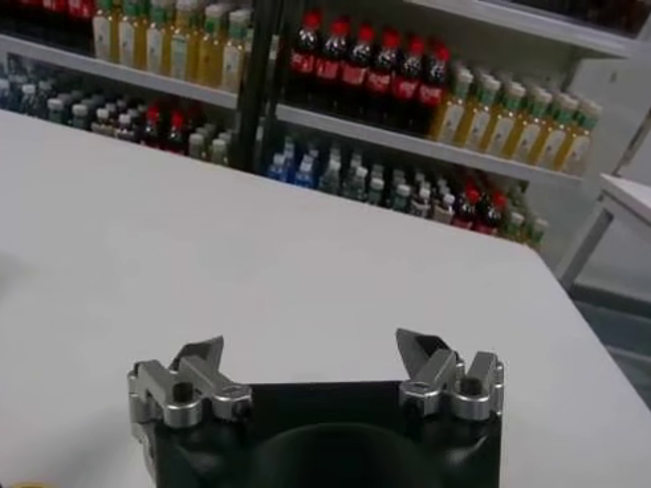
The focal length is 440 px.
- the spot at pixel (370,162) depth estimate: 146.6 cm
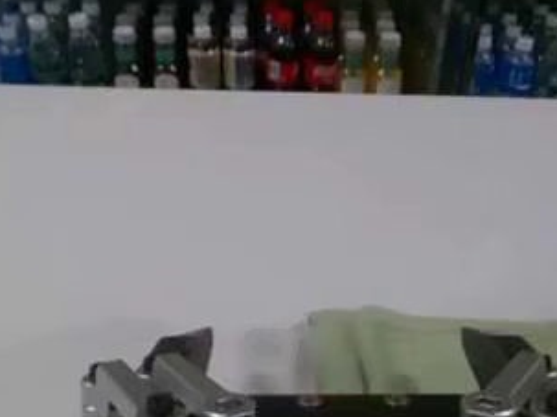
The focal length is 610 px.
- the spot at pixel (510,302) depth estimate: 28.3 cm
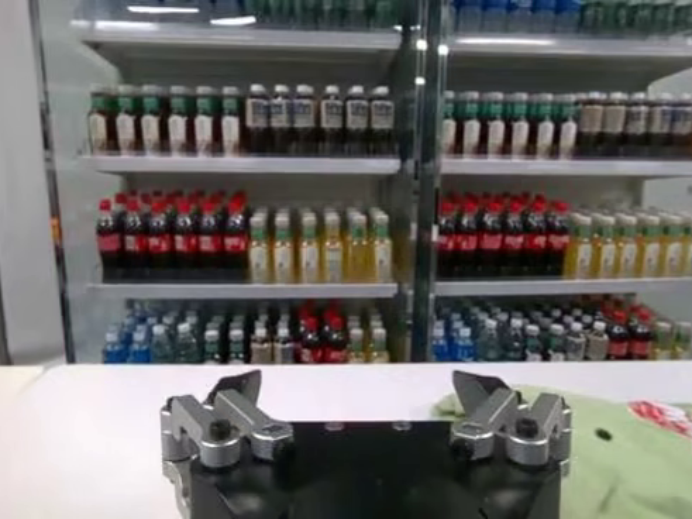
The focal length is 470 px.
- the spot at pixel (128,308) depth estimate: 154.4 cm
